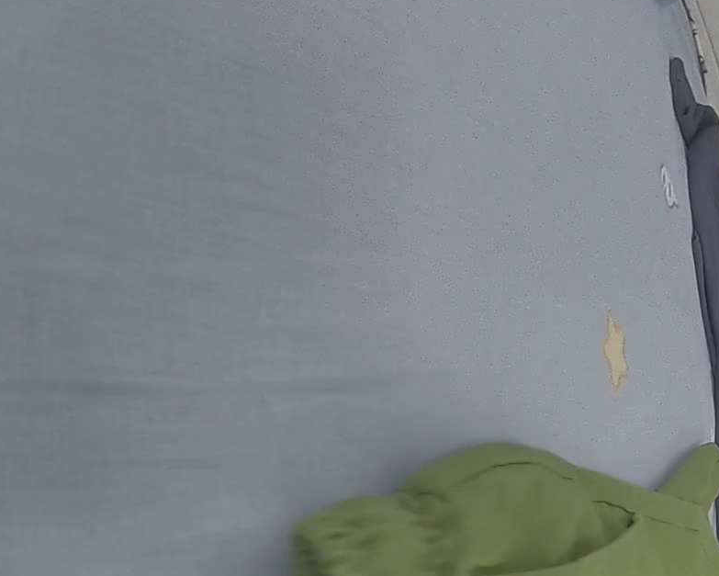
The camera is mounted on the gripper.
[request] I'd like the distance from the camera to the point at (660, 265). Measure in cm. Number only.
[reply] 30.2
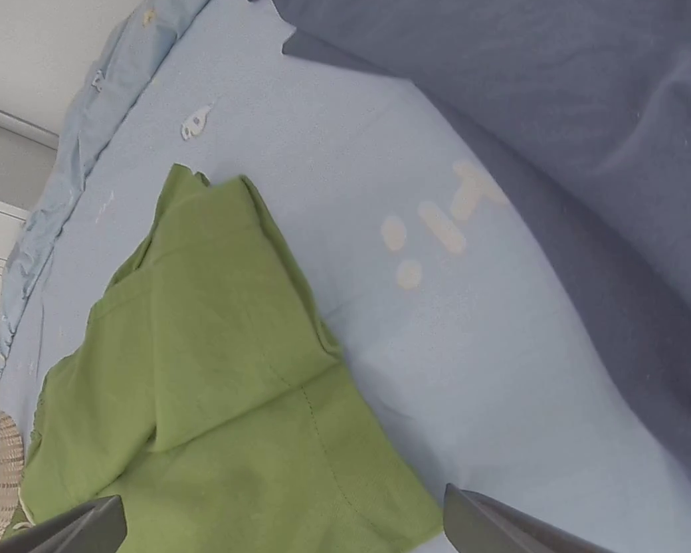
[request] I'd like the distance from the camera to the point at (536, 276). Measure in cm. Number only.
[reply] 10.3
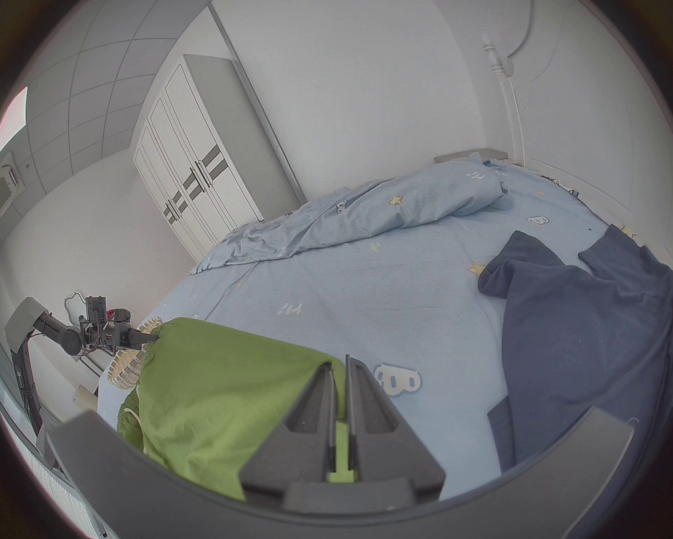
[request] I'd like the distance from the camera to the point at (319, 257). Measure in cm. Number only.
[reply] 46.7
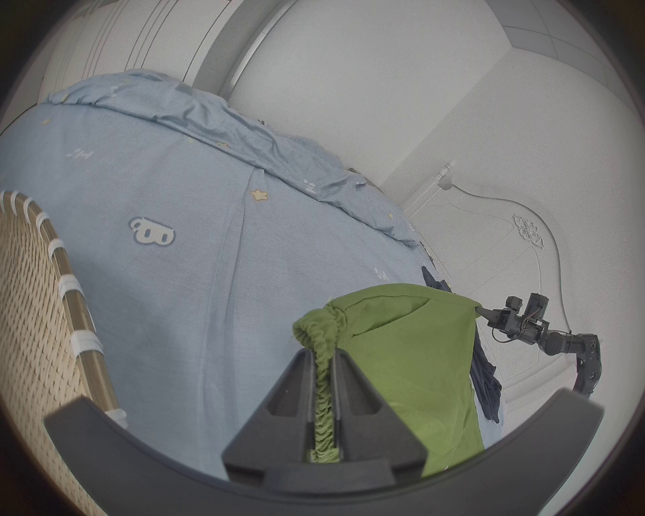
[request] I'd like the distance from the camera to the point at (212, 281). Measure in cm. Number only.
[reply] 14.7
